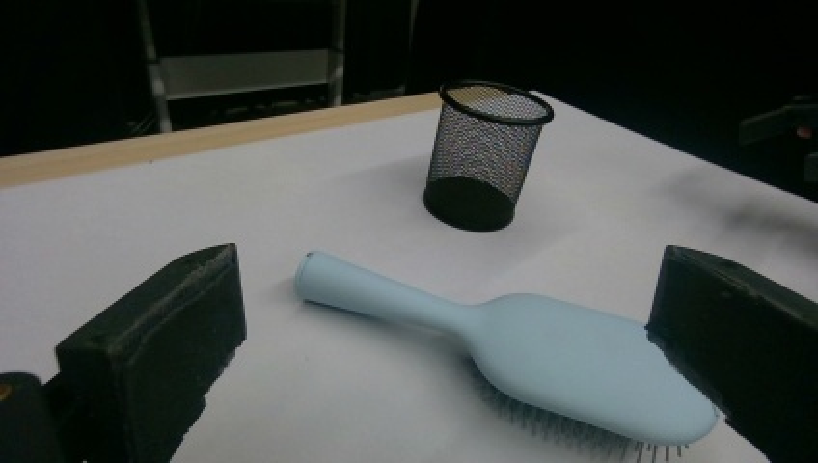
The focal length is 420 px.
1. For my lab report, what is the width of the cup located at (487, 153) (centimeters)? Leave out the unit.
7.7
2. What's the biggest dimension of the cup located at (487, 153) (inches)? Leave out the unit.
5.0
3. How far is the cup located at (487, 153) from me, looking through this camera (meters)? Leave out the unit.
0.307
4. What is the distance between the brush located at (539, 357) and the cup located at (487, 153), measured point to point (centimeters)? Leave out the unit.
15.9
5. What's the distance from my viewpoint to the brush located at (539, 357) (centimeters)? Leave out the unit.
20.0
